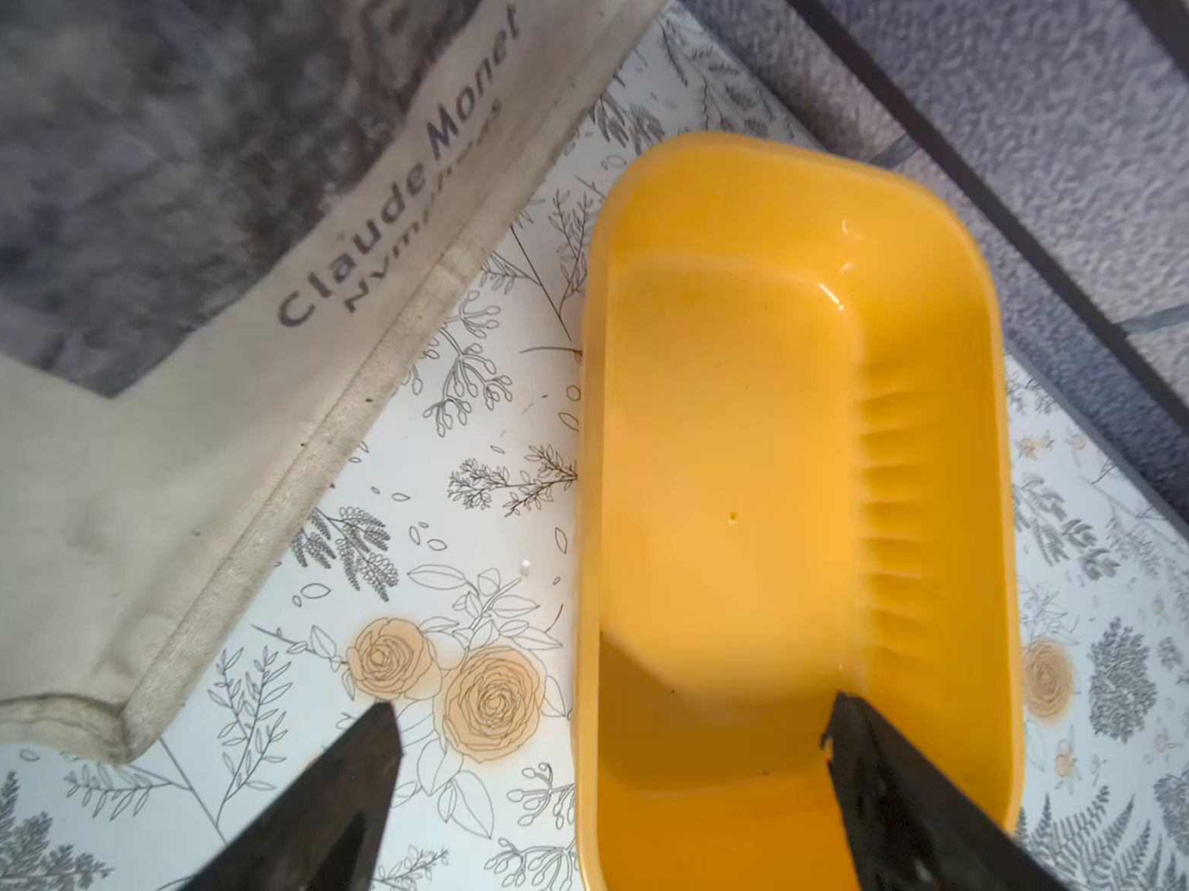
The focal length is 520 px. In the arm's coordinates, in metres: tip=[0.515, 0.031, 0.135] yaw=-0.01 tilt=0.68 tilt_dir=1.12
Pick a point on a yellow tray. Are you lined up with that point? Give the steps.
Yellow tray: at (784, 450)
Spot straight below the gripper: (514, 604)
Offset right in the picture ~ 0.126 m
Offset up in the picture ~ 0.061 m
Picture right, in the arm's axes = (cos(yaw), sin(yaw)) = (cos(-0.01), sin(-0.01)) = (1.000, -0.010)
Picture up, in the arm's axes = (-sin(yaw), cos(yaw)) = (0.010, 1.000)
Move = offset right * picture right + offset up * picture up = 0.126 * (1.000, -0.010) + 0.061 * (0.010, 1.000) = (0.127, 0.060) m
Target = tip + move = (0.515, 0.031) + (0.127, 0.060) = (0.642, 0.091) m
Distance to move = sqrt(0.127**2 + 0.060**2) = 0.140 m
Lined up (within 0.02 m)? 0.140 >= 0.02, so no
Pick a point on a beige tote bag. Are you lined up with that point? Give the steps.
Beige tote bag: at (108, 450)
Spot straight below the gripper: (514, 604)
Offset right in the picture ~ -0.097 m
Offset up in the picture ~ 0.048 m
Picture right, in the arm's axes = (cos(yaw), sin(yaw)) = (cos(-0.01), sin(-0.01)) = (1.000, -0.010)
Picture up, in the arm's axes = (-sin(yaw), cos(yaw)) = (0.010, 1.000)
Move = offset right * picture right + offset up * picture up = -0.097 * (1.000, -0.010) + 0.048 * (0.010, 1.000) = (-0.097, 0.049) m
Target = tip + move = (0.515, 0.031) + (-0.097, 0.049) = (0.418, 0.080) m
Distance to move = sqrt((-0.097)**2 + 0.049**2) = 0.109 m
Lined up (within 0.02 m)? 0.109 >= 0.02, so no
